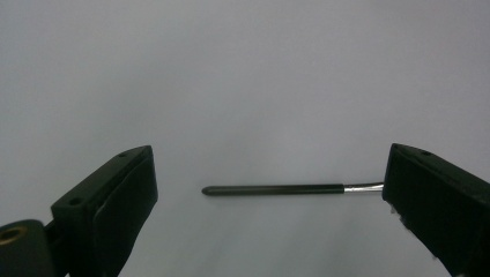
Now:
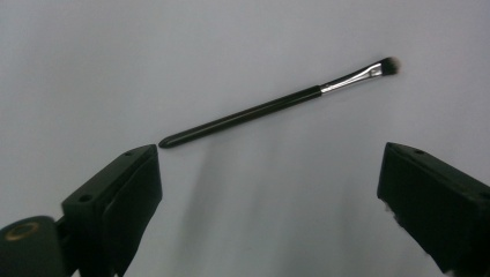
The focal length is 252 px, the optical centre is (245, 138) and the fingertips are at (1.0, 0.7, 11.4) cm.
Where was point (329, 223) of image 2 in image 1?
out of view
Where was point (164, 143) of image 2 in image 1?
[206, 190]
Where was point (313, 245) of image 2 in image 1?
out of view
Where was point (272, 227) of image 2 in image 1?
out of view
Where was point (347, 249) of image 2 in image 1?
out of view
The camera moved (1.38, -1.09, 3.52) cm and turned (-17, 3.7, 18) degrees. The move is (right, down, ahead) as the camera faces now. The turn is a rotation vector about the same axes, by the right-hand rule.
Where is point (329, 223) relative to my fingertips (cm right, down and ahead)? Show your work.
Same point in image 1: out of view, so can't triangulate
Depth ≈ 15.6 cm
Right of the camera = (x − centre x) × depth / focal length = (329 − 245) × 15.6 / 252 = 5.2 cm
Down from the camera = (y − centre y) × depth / focal length = (223 − 138) × 15.6 / 252 = 5.3 cm
From the fingertips = (right, down, depth) − fingertips = (5.2, 5.3, 15.6) − (1.0, 0.7, 11.4) = (4.2, 4.6, 4.2) cm
Would closing now pinch that exact spot? no
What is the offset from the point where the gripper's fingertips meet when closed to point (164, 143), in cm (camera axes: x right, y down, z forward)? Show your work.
Same point in image 1: (206, 190)
Lens distortion: small
Corrected for the turn = (206, 190) rotated by (17, -3.7, -18) degrees = (197, 128)
Parallax in x = 197 − 164 = 33 px
Pixels from centre = 197 − 245 = -48 px
Depth = (focal length × move right − pixels from centre × move ahead) / parallax = (252 × 1.38 − (-48) × 3.52) / 33 = (347.76 − (-168.96)) / 33 = 516.72 / 33 = 15.7 cm
Right of the camera = (x − centre x) × depth / focal length = (164 − 245) × 15.7 / 252 = -5.0 cm
Down from the camera = (y − centre y) × depth / focal length = (143 − 138) × 15.7 / 252 = 0.3 cm
From the fingertips = (right, down, depth) − fingertips = (-5.0, 0.3, 15.7) − (1.0, 0.7, 11.4) = (-6.0, -0.4, 4.3) cm
Would closing now pinch that exact spot? no
